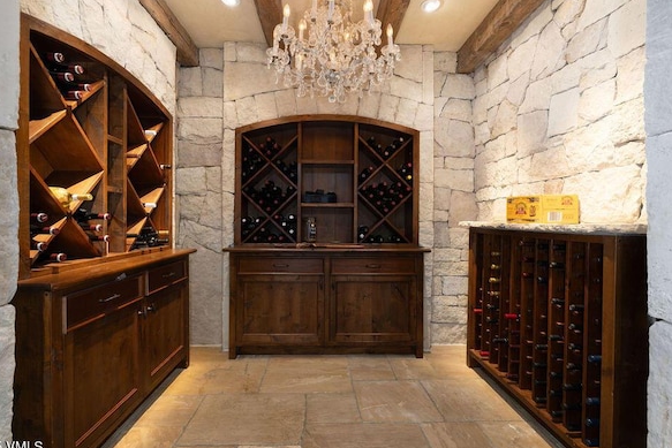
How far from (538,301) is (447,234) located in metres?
1.49

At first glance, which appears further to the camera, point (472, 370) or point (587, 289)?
point (472, 370)

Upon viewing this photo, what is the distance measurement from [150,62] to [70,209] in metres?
1.39

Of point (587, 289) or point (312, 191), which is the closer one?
point (587, 289)

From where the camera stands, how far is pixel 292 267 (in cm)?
323

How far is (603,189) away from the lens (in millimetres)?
2043

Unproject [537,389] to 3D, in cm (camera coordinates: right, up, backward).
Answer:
(114, -94, -215)

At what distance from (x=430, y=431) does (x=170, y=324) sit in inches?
72.8

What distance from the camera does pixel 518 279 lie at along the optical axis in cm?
242

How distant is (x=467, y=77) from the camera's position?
12.0ft

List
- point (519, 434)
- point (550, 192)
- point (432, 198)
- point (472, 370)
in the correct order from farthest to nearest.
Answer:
point (432, 198)
point (472, 370)
point (550, 192)
point (519, 434)

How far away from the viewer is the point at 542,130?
8.53 feet

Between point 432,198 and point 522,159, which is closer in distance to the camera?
point 522,159

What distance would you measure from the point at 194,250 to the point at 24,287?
1.46 meters

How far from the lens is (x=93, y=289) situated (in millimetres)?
1746

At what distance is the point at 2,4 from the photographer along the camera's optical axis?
1.08 meters

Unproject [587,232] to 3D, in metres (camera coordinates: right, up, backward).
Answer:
(1.09, -0.03, -1.66)

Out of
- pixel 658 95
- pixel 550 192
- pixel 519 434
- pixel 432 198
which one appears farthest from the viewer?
pixel 432 198

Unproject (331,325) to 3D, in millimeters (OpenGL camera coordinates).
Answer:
(-43, -879, -3251)

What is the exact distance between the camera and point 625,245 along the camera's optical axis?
1.55 meters

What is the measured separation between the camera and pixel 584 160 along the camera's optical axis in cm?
219

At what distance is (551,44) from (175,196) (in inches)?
125

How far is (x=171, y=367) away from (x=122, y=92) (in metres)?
1.88
